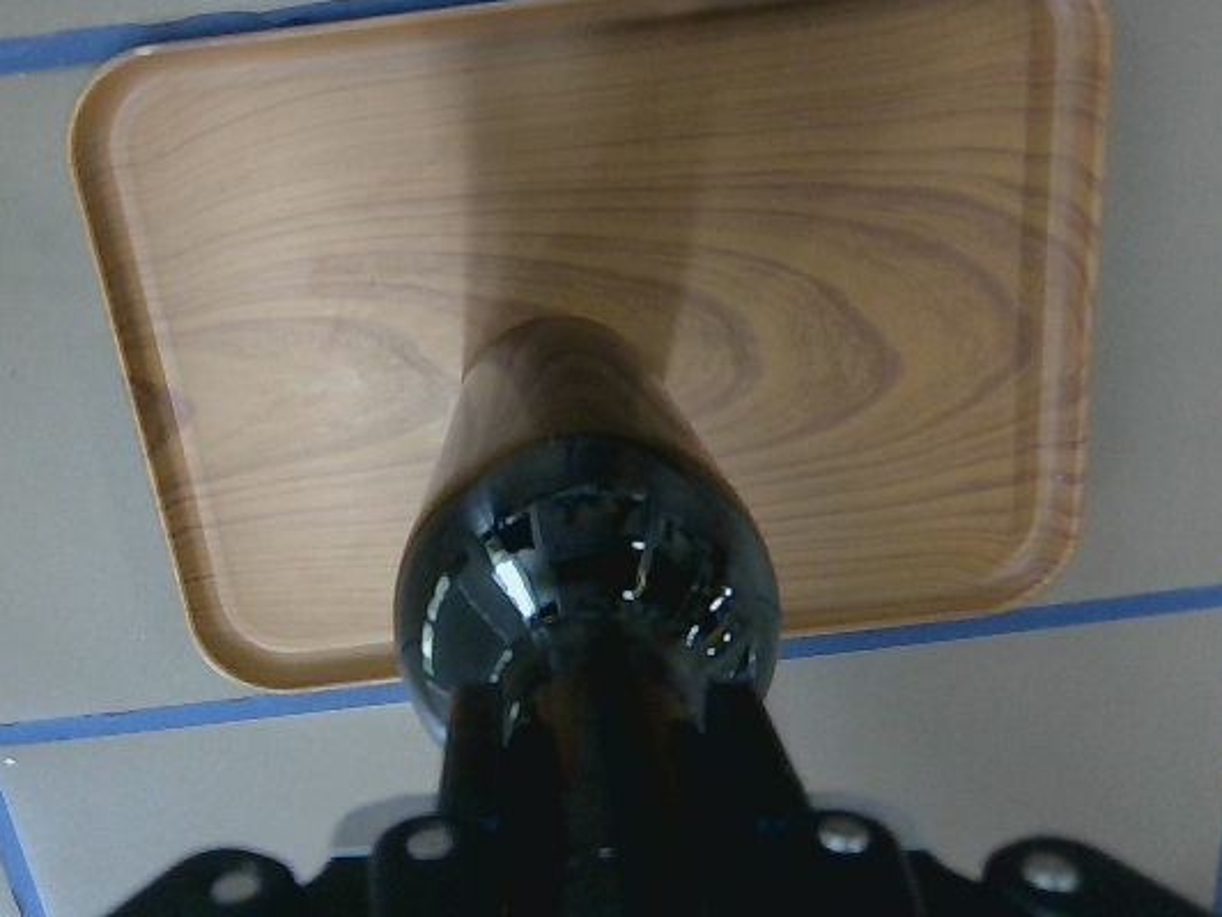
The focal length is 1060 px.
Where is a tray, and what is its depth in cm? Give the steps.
Location: (814, 180)
Edges: (130, 381), (1094, 264)
Size in pixels = √((1094 - 130)² + (381 - 264)²) = 971 px
Real size ≈ 31.6 cm
Distance from the camera = focal length × real size / size in pixels = 1060 × 31.6 / 971 = 34.5 cm
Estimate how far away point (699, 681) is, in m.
0.172
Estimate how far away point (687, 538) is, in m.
0.180
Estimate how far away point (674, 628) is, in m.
0.172
